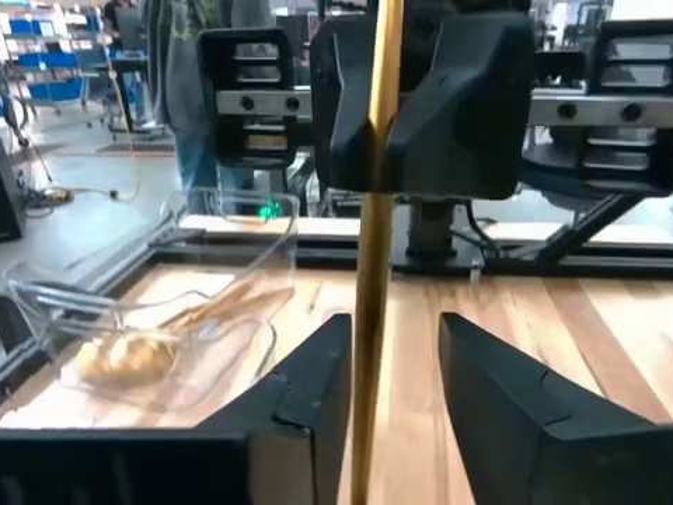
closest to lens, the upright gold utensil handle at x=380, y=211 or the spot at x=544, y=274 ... the upright gold utensil handle at x=380, y=211
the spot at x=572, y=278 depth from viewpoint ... 55.0 cm
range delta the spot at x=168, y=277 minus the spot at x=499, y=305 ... 8.3 cm
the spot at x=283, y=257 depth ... 59.6 cm
